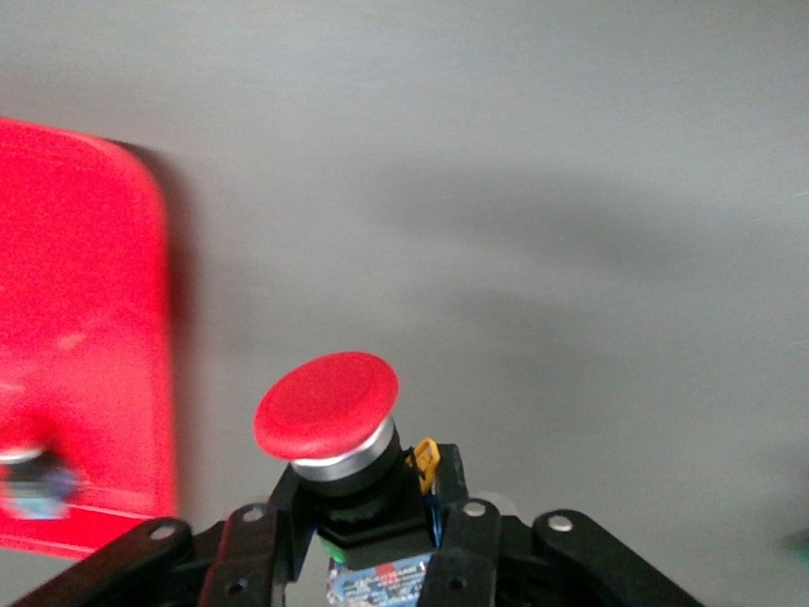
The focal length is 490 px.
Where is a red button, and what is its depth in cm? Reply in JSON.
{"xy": [326, 405], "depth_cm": 11.7}
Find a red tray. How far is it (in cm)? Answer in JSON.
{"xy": [76, 343], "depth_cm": 33.0}
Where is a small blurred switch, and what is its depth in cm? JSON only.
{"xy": [32, 481], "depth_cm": 35.4}
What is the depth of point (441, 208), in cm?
27.9
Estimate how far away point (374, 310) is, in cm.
30.9
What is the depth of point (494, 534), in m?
0.108
